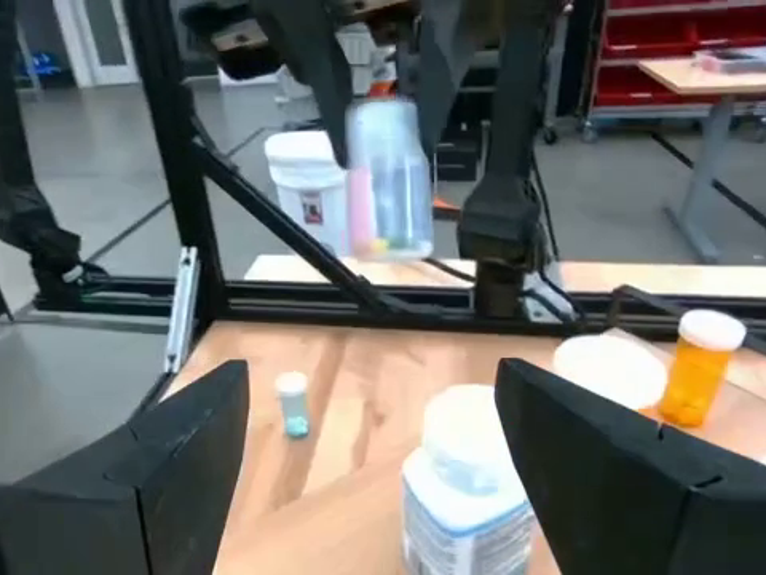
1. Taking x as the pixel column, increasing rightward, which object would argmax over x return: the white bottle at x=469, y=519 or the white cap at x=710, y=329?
The white cap.
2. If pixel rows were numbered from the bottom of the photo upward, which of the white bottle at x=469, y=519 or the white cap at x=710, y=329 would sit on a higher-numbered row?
The white cap.
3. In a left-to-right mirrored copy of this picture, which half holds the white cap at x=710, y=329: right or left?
Left.
